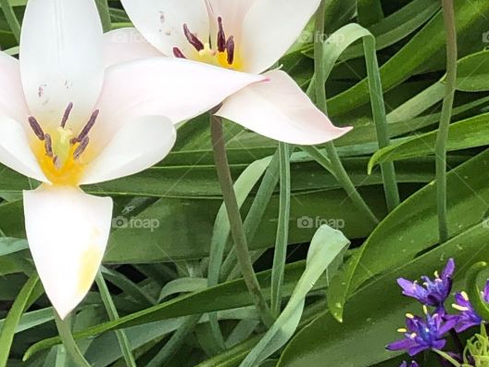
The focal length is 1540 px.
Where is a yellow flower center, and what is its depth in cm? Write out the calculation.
Position in the image: (63, 147)
Edges: (58, 183), (69, 103)
Span in pixels = √((69 - 58)² + (183 - 103)²) = 81 px
Real span ≈ 1.9 cm
Distance = focal length · real span / span in pixels = 1540 · 1.9 / 81 = 36.1 cm
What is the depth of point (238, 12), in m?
0.397
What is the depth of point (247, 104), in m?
0.363
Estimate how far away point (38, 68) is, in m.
0.368
